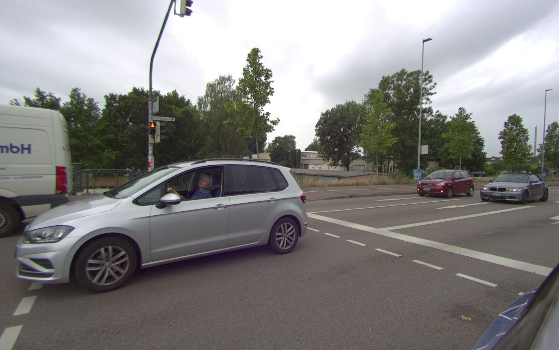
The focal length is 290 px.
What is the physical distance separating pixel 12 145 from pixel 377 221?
8766 millimetres

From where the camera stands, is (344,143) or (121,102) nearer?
(121,102)

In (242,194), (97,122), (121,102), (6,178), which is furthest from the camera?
(121,102)

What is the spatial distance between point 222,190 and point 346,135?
4919cm

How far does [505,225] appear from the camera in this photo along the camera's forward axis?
7765 millimetres

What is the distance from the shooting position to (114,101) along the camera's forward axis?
1457 inches

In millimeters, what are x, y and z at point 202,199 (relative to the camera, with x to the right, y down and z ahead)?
(-1032, 371, 4065)

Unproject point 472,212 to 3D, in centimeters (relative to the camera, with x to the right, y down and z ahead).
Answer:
(675, 135, 991)

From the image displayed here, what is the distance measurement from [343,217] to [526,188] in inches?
394

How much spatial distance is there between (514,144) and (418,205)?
35638 mm

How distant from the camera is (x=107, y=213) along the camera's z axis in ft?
11.5

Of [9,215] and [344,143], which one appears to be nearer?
[9,215]

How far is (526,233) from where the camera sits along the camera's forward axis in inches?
266

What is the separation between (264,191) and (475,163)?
9074 cm

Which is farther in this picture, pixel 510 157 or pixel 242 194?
pixel 510 157

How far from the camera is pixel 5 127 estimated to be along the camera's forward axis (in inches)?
231

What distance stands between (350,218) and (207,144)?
36061 mm

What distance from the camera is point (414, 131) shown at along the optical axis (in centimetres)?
4351

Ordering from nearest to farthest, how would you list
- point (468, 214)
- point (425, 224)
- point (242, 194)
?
point (242, 194) < point (425, 224) < point (468, 214)

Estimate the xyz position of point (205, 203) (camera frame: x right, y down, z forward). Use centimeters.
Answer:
(-99, 44, 410)

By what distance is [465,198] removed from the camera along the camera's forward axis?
15.0 m

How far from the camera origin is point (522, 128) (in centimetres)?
3723

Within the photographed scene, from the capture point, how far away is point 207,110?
42.6 metres
